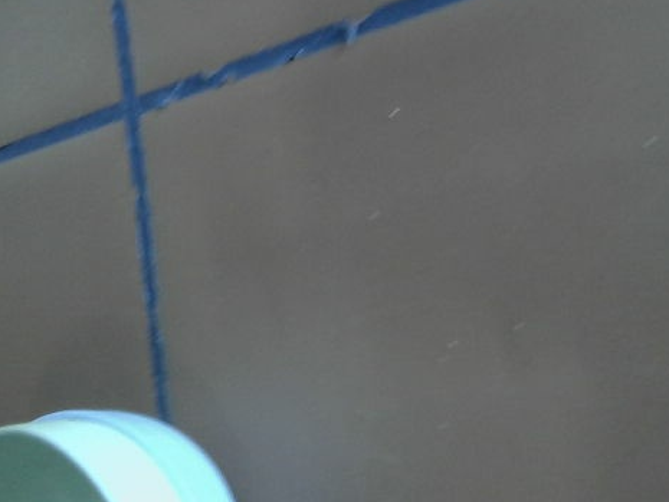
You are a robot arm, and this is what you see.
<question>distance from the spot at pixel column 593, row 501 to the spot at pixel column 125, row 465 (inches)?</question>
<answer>7.1 in.</answer>
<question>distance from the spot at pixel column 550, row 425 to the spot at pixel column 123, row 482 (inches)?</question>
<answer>6.5 in.</answer>
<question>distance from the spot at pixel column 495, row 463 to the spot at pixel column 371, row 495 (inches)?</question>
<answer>2.2 in.</answer>
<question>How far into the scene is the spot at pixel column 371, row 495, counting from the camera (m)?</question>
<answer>0.292 m.</answer>
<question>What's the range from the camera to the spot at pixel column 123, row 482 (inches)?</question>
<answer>10.3 in.</answer>
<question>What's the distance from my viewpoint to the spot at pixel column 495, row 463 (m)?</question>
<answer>0.269 m.</answer>
